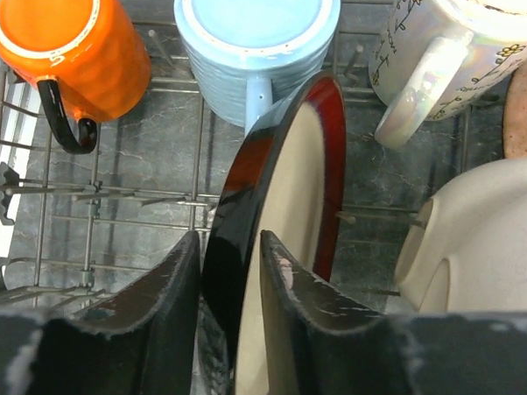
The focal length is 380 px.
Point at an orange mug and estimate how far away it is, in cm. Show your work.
Location: (65, 38)
Opposite edges: (26, 80), (125, 11)
Size in the image = sqrt((125 - 26)**2 + (80 - 11)**2) = 121 px
Physical size ~ 7.9 cm
Distance from the camera = focal length * physical size / size in the image = 380 * 7.9 / 121 = 24.8 cm
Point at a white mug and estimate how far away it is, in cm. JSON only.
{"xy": [467, 28], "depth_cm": 18.8}
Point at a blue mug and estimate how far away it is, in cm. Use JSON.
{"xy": [255, 24], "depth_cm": 22.4}
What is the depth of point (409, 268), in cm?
23.2
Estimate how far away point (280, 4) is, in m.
0.228
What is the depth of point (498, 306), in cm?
12.7
